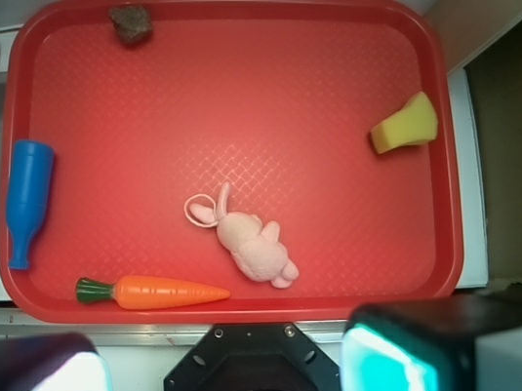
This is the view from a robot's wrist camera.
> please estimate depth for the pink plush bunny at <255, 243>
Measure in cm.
25 centimetres
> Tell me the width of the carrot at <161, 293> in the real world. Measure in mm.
25 millimetres
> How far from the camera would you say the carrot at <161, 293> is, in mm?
260 millimetres
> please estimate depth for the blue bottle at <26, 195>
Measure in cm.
26 centimetres
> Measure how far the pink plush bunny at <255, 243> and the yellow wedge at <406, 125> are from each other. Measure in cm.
17 centimetres
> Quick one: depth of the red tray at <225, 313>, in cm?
27 centimetres
